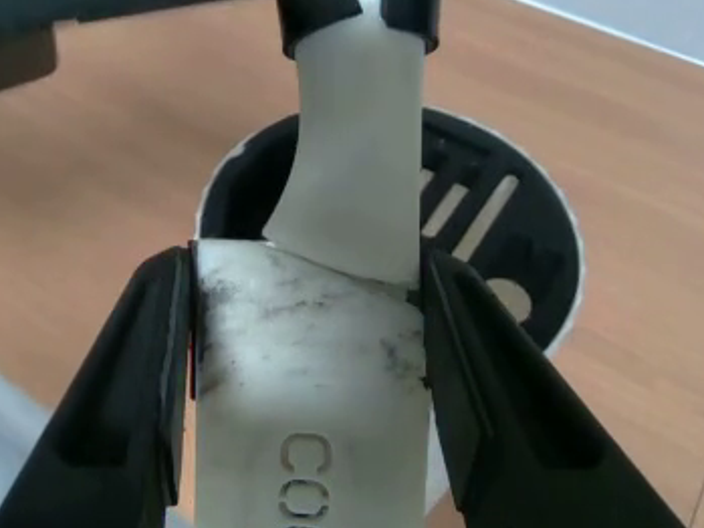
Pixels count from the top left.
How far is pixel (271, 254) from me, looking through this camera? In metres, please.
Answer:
0.123 m
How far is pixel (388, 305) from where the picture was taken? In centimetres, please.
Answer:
12.6 cm
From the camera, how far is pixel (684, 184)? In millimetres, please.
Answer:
619 mm
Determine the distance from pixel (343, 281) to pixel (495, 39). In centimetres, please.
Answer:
64.6 cm
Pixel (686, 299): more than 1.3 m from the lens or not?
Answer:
no
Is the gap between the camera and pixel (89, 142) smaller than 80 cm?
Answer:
yes
